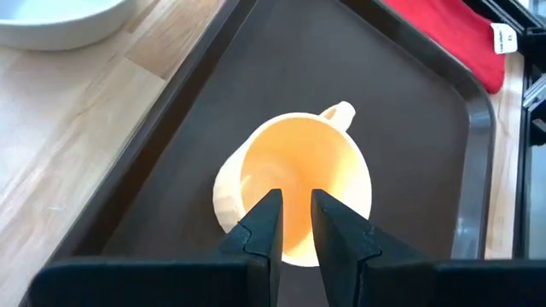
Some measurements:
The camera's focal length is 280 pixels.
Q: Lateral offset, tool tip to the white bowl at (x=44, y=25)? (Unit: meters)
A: left: 0.137 meters
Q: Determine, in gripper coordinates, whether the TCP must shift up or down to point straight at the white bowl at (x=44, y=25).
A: up
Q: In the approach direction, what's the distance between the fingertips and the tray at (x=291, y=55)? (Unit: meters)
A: 0.209 meters
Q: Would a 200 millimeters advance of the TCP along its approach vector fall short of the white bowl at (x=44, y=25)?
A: no
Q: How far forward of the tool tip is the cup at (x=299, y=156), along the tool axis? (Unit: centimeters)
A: 10.3 centimeters
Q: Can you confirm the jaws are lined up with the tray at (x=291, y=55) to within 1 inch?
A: no
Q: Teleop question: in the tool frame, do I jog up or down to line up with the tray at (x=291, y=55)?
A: up
